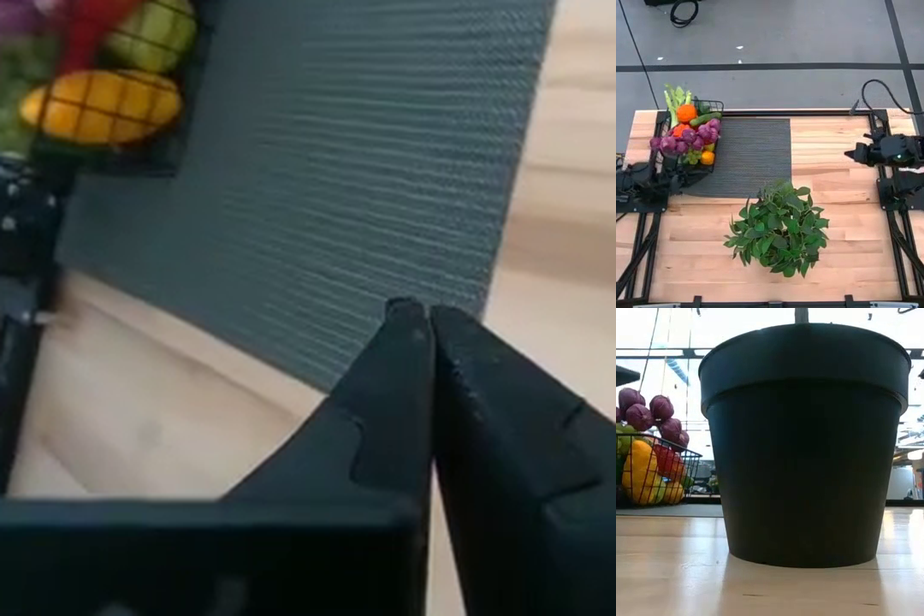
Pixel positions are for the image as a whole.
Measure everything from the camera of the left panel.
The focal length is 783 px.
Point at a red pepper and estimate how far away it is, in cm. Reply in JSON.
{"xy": [87, 13], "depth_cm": 54.2}
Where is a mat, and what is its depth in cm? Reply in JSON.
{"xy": [364, 148], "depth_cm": 46.5}
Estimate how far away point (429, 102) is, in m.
0.435
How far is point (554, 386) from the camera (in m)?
0.077
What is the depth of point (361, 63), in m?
0.481
